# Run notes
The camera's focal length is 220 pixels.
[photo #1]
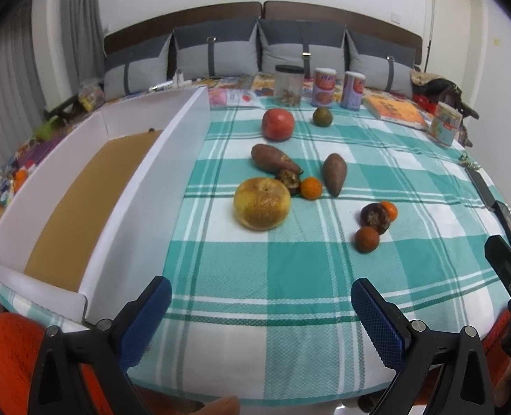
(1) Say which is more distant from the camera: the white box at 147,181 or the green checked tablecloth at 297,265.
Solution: the green checked tablecloth
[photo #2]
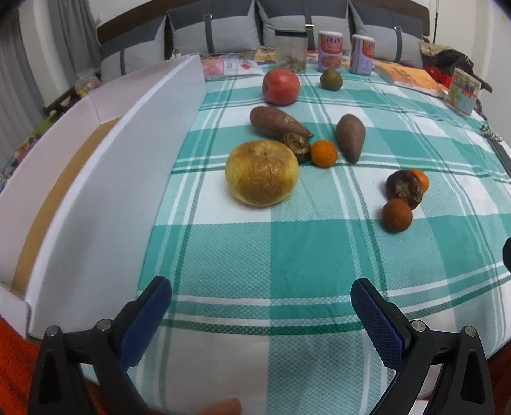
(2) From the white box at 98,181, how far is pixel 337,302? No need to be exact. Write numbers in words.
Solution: eight inches
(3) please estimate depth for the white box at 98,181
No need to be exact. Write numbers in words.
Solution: five inches
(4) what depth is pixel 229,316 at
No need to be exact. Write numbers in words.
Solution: six inches
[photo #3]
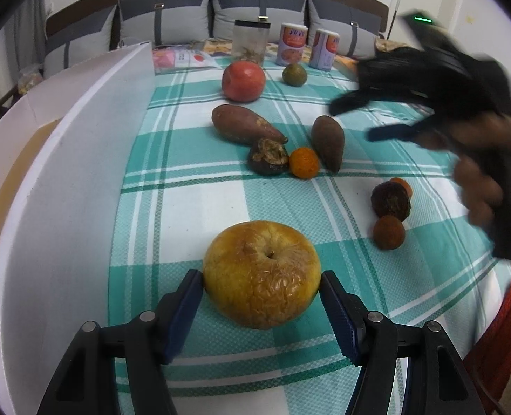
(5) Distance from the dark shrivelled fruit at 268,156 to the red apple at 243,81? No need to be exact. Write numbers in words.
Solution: six inches
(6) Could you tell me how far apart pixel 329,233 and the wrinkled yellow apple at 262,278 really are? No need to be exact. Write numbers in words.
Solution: four inches
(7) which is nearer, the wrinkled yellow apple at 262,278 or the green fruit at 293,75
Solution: the wrinkled yellow apple
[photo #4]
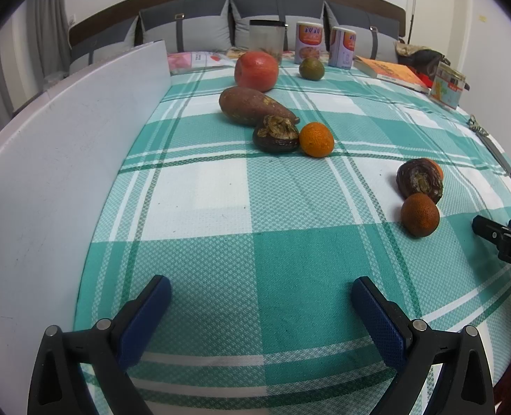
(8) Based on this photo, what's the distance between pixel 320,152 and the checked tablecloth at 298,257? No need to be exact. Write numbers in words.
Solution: four inches
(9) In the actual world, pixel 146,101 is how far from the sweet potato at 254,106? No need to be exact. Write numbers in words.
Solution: six inches
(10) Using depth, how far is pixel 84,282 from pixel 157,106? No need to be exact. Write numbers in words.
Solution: eleven inches
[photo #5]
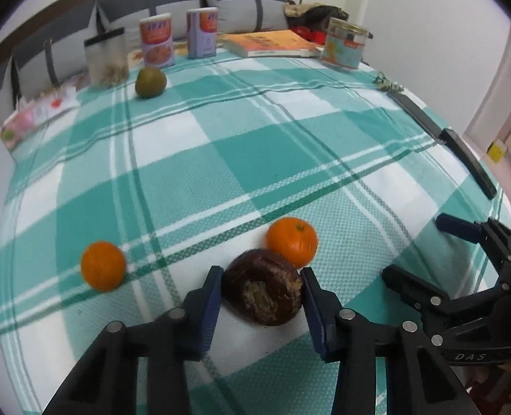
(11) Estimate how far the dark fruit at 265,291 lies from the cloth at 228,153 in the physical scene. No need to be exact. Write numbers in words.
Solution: five inches
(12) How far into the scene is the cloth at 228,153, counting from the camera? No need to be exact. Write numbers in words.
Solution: seven inches
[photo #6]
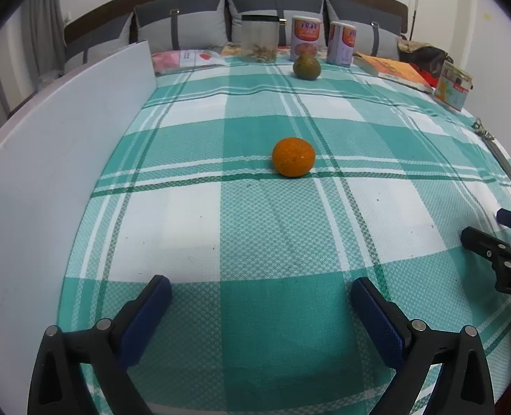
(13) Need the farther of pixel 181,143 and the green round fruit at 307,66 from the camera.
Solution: the green round fruit at 307,66
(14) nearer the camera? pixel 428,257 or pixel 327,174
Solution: pixel 428,257
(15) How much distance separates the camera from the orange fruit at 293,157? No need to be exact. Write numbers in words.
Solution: six inches
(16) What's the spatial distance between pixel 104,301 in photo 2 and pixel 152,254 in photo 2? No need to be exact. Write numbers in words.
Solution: three inches
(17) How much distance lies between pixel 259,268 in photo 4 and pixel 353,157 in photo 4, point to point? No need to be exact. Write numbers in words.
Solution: five inches
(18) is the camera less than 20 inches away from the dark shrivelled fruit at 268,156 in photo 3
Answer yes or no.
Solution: yes
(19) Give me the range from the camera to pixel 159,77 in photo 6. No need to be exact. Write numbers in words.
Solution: fifteen inches
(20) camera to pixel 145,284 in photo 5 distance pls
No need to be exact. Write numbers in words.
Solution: five inches
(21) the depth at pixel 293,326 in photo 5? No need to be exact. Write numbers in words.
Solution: four inches
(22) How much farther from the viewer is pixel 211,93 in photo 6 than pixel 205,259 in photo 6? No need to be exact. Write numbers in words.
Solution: six inches
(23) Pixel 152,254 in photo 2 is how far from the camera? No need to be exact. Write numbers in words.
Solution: seven inches
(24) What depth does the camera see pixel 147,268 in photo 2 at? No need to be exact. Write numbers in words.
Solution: seven inches
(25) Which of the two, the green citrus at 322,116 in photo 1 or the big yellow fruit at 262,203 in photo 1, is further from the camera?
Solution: the green citrus
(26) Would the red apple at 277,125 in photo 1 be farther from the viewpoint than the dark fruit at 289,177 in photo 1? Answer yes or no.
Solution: yes
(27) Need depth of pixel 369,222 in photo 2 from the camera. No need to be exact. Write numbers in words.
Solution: seven inches
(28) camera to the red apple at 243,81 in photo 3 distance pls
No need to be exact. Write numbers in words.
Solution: eleven inches
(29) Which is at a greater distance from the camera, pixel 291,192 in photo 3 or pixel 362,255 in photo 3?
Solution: pixel 291,192 in photo 3
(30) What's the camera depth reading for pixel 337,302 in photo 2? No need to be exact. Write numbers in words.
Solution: six inches
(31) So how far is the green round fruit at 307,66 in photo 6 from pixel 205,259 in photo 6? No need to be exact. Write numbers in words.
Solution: thirteen inches
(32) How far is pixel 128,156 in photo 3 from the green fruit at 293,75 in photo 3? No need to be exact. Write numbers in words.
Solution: thirteen inches
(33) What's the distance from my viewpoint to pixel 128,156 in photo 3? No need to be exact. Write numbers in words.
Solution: eight inches
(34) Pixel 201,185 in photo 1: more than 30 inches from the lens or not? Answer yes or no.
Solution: no
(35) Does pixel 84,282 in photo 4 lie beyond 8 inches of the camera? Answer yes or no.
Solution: no
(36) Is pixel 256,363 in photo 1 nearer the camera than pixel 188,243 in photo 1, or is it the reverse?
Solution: pixel 256,363 in photo 1
